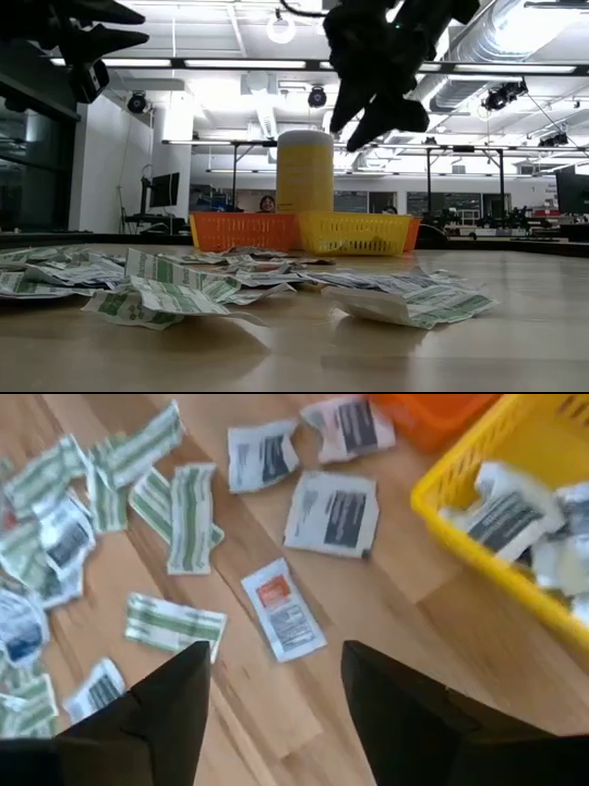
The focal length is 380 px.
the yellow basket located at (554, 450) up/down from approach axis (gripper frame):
5.5 centimeters up.
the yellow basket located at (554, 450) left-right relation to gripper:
Right.
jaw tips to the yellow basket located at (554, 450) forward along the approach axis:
12.5 centimeters.
